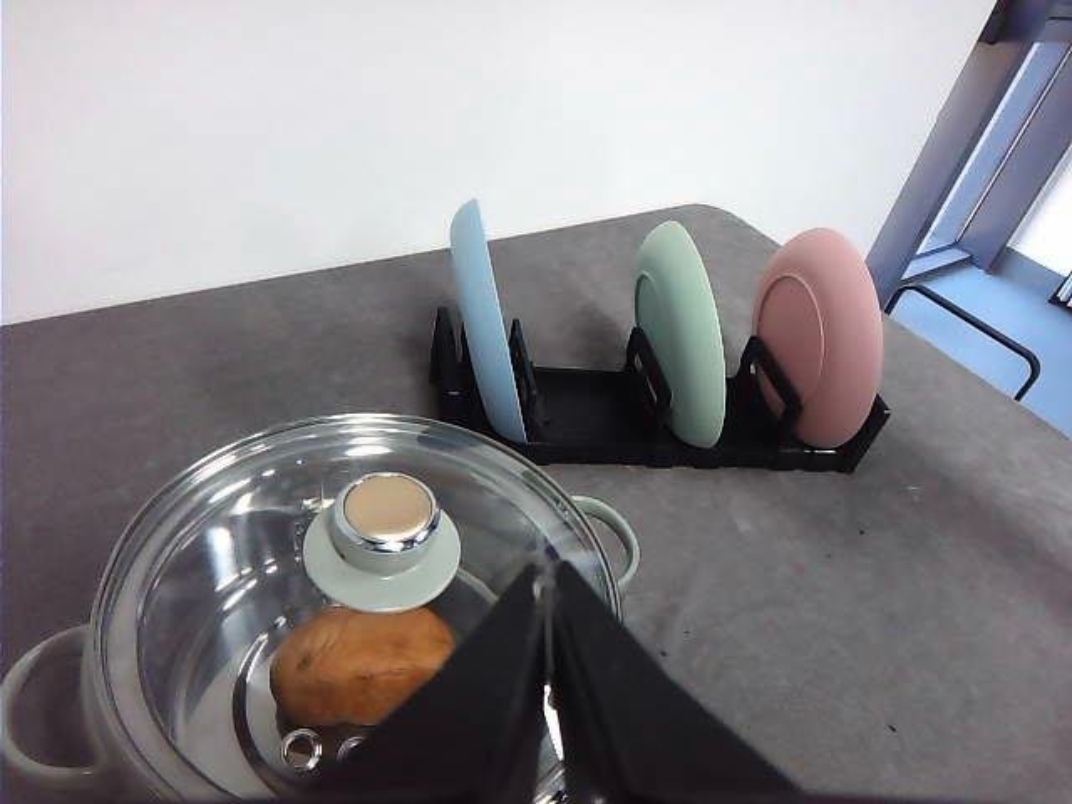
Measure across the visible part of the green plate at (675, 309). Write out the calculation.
Real span: about 19.2 cm
Edge pixels: (652, 231), (715, 445)
Span in pixels = sqrt((715 - 652)^2 + (445 - 231)^2) = 223 px
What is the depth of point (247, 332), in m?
0.719
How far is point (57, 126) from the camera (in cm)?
59.5
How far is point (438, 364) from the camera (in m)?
0.689
